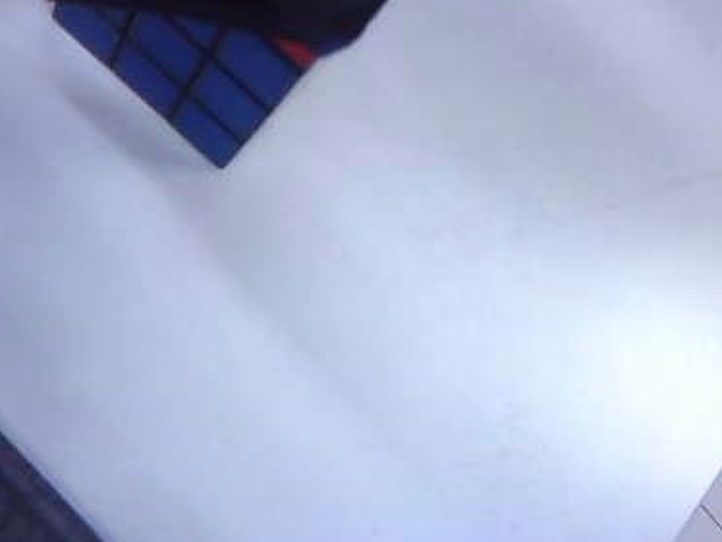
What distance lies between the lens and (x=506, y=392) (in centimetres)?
25.6

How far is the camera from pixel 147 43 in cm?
20.5

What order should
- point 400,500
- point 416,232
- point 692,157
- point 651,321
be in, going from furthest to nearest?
point 692,157
point 651,321
point 416,232
point 400,500

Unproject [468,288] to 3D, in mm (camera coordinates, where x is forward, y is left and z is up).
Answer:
(258, -31, -5)

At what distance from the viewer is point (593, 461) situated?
0.265m

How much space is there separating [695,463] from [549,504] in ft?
0.195

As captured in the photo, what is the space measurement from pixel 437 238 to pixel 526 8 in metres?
0.091

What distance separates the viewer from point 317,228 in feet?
0.788

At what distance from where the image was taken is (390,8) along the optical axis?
269 mm

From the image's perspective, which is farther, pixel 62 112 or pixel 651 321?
pixel 651 321

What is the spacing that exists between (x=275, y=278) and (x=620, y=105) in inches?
5.71

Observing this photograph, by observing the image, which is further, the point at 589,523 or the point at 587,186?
the point at 587,186

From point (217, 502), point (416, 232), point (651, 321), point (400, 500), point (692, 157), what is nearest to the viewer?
point (217, 502)

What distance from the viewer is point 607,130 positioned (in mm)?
298

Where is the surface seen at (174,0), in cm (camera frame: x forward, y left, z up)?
(16.6, 3.5, 5.1)

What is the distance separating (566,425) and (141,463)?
128 millimetres

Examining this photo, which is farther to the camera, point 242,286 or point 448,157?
point 448,157

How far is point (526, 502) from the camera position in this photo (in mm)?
251

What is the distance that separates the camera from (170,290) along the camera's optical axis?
21.7 centimetres

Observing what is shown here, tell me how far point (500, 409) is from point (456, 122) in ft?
0.289

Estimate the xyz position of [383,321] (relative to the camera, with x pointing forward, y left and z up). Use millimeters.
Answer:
(243, -6, -14)

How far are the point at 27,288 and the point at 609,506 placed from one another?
6.95 inches

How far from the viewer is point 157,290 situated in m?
0.216
